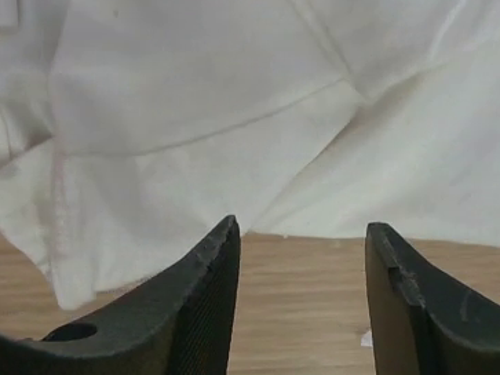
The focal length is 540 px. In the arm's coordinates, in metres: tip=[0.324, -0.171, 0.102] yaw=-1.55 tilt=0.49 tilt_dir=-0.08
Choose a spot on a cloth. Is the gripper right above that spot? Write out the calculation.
Cloth: pixel (462, 36)
Spot straight below the gripper: (296, 131)
Offset right in the image ≈ 0.066 m
Offset up in the image ≈ 0.040 m
Image right, in the arm's axes = (cos(yaw), sin(yaw)) = (cos(-1.55), sin(-1.55)) = (0.021, -1.000)
Image up, in the arm's axes = (-sin(yaw), cos(yaw)) = (1.000, 0.021)
Move = offset right × image right + offset up × image up = 0.066 × (0.021, -1.000) + 0.040 × (1.000, 0.021) = (0.041, -0.065) m
Target = tip + move = (0.324, -0.171) + (0.041, -0.065) = (0.365, -0.236) m
Length of the move = √(0.041² + (-0.065)²) = 0.077 m
Lined up (within 0.02 m)? 0.077 ≥ 0.02, so no
